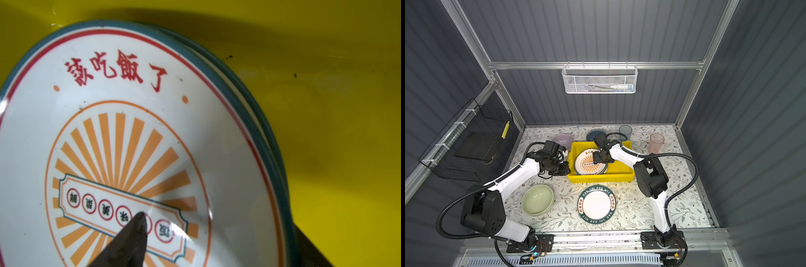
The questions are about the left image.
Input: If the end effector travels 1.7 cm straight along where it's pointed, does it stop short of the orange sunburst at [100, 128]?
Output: Yes
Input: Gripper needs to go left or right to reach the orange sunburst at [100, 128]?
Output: Left
